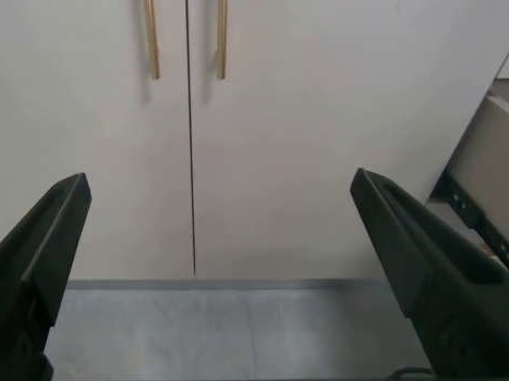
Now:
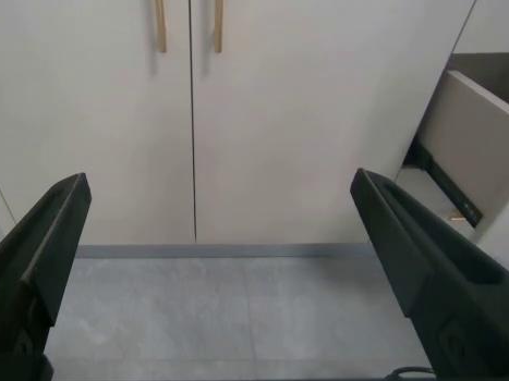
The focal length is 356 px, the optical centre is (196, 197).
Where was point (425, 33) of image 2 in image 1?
[467, 54]
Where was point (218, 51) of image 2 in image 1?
[221, 77]
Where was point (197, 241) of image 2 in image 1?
[196, 275]
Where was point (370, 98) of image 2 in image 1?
[396, 127]
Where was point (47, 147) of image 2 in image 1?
[26, 180]
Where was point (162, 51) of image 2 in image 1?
[155, 78]
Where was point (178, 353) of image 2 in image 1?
out of view
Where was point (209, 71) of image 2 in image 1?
[211, 97]
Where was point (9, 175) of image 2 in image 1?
out of view
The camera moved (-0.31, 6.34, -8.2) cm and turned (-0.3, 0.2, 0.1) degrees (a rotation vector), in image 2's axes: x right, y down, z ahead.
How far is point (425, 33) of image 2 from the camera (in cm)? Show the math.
Match in image 1: (467, 54)
Lens distortion: small
Corrected for the turn = (467, 54) rotated by (0.3, -0.2, -0.1) degrees = (465, 52)
Parallax in x = 465 − 425 = 40 px
Pixels from centre = 465 − 196 = 269 px
Depth = (focal length × move right − pixels from centre × move ahead) / parallax = (356 × (-0.31) − 269 × (-8.2)) / 40 = (-110.36 − (-2205.8)) / 40 = 2095.44 / 40 = 52.4 cm
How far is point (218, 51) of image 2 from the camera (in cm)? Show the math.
Match in image 1: (221, 77)
Lens distortion: small
Corrected for the turn = (221, 77) rotated by (0.3, -0.2, -0.1) degrees = (220, 75)
Parallax in y = 75 − 51 = 24 px
Pixels from centre = 75 − 197 = -122 px
Depth = (focal length × move down − pixels from centre × move ahead) / parallax = (356 × 6.34 − (-122) × (-8.2)) / 24 = (2257.04 − 1000.4) / 24 = 1256.64 / 24 = 52.4 cm
